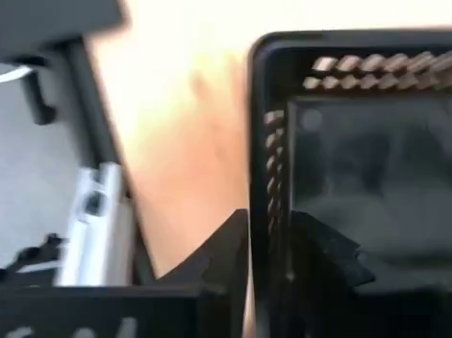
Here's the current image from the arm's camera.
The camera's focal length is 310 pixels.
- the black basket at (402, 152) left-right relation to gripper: right
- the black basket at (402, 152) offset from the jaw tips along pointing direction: 4 cm
